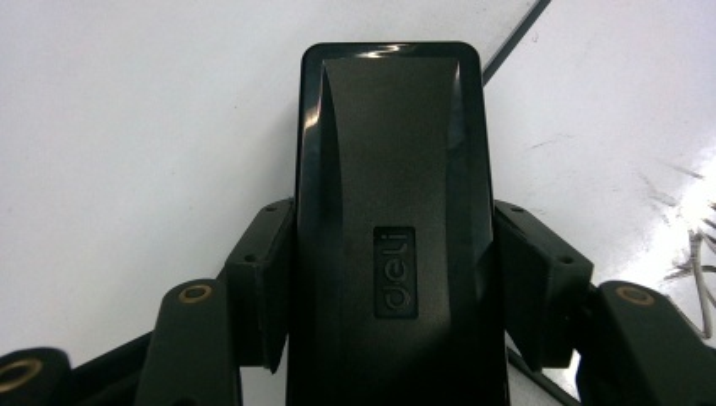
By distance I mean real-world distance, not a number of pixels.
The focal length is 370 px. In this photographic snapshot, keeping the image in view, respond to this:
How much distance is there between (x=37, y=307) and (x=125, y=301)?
0.122ft

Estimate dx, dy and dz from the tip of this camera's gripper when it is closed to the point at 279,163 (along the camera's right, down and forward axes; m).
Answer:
(-0.039, -0.022, 0.023)

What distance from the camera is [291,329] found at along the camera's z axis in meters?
0.075

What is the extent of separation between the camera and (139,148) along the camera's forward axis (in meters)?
0.148

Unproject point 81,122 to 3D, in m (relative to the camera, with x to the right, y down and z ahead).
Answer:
(-0.118, -0.034, 0.155)

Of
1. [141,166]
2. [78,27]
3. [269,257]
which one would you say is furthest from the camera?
[78,27]

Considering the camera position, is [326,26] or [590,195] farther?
[326,26]

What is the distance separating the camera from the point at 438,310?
0.074 m

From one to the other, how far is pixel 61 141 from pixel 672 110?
23.0cm

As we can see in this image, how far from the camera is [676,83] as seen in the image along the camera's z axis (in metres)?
0.118

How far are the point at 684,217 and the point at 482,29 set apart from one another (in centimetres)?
9.1

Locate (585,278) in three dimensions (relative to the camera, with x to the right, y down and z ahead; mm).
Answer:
(39, 13, 63)

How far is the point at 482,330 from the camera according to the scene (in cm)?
7.3

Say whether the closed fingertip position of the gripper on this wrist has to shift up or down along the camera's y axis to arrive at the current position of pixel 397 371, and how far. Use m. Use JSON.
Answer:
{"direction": "down", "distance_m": 0.025}

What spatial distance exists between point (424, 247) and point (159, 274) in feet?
0.343

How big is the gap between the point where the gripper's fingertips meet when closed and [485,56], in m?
0.073

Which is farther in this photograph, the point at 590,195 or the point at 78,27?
the point at 78,27

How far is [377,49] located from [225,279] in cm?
6.3

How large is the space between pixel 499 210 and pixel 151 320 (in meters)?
0.122

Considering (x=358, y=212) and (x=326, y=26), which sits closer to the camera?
(x=358, y=212)

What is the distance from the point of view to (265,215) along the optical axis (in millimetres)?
86

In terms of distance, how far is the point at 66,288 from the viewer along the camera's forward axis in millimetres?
138

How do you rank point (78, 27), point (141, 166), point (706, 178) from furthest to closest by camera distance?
point (78, 27) > point (141, 166) > point (706, 178)

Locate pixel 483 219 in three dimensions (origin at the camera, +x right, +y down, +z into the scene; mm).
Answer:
(27, 3, 79)

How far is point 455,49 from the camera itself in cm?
8.9

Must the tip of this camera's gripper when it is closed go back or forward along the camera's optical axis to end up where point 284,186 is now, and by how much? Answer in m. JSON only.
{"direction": "forward", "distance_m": 0.020}

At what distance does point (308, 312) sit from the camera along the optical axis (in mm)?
75
